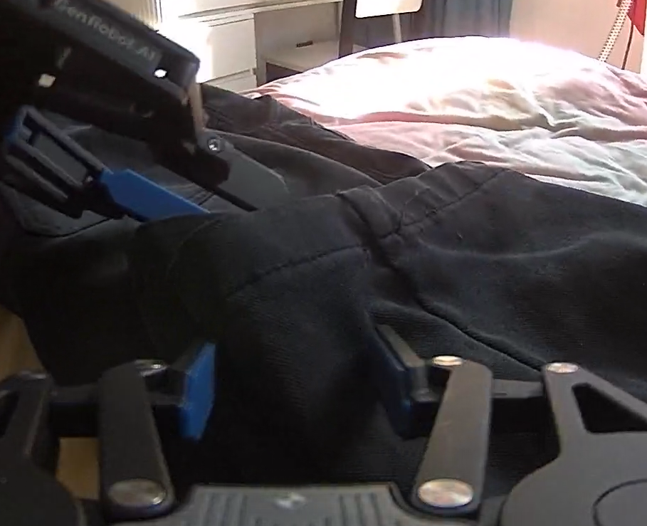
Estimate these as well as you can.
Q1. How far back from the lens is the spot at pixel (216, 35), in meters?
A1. 1.335

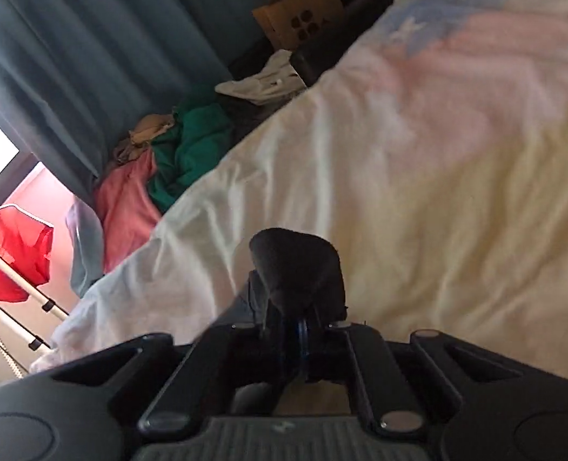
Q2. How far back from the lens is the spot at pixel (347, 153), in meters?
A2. 0.433

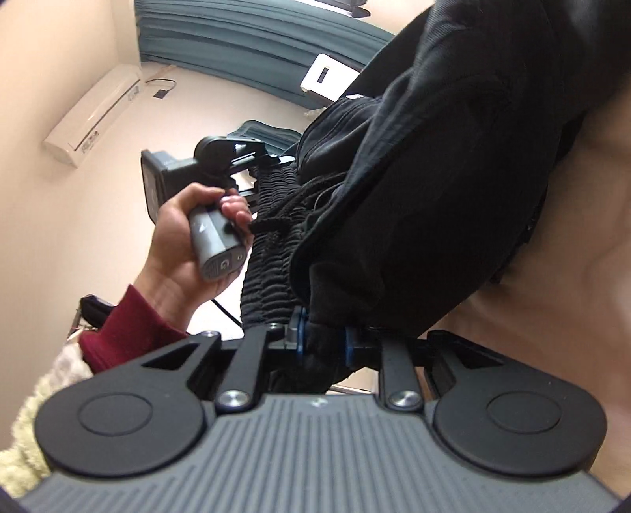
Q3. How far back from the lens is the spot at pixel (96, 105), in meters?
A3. 1.397

